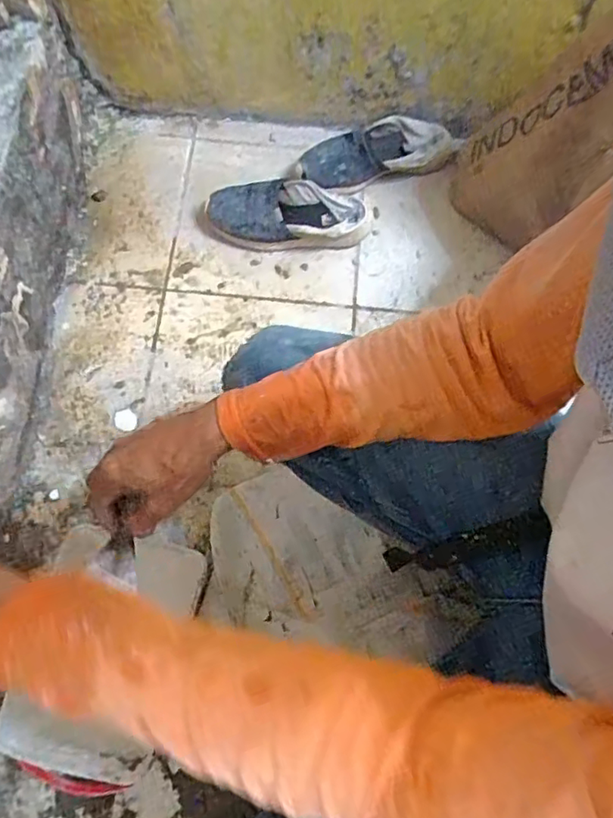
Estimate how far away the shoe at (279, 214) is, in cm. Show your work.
Edges: (204, 217), (371, 211)
True span across the line of sight ~ 26.7 cm
Span in the image = sqrt((371 - 204)**2 + (217 - 211)**2) = 167 px
Focal length ~ 560 px
Distance from the camera = focal length * true span / span in the image = 560 * 26.7 / 167 = 89.5 cm
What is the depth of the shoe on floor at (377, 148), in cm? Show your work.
Edges: (289, 174), (451, 133)
True span across the line of sight ~ 28.0 cm
Span in the image = sqrt((451 - 289)**2 + (174 - 133)**2) = 167 px
Distance from the camera = focal length * true span / span in the image = 560 * 28.0 / 167 = 93.9 cm
